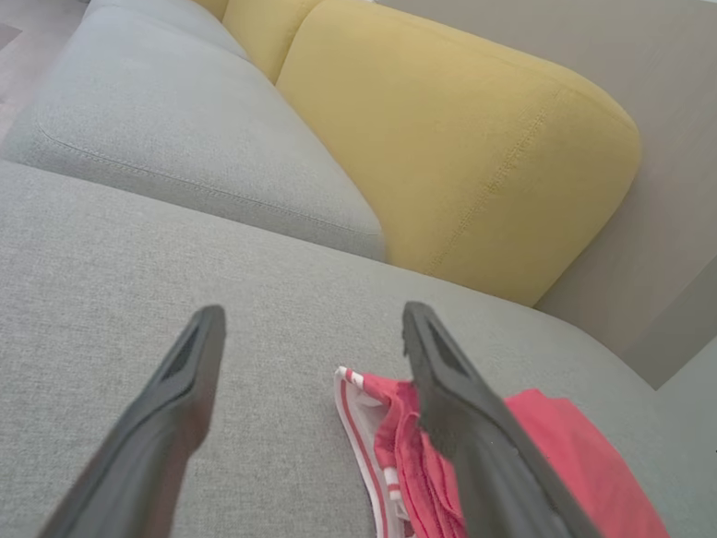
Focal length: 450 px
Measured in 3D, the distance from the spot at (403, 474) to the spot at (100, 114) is 56.2 centimeters.
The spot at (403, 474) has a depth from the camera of 22.5 centimeters.
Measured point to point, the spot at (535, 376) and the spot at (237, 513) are 33.9 centimeters apart.
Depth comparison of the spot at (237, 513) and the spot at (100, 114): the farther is the spot at (100, 114).
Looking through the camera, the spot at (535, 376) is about 44.8 centimeters away.
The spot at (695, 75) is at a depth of 79.2 centimeters.
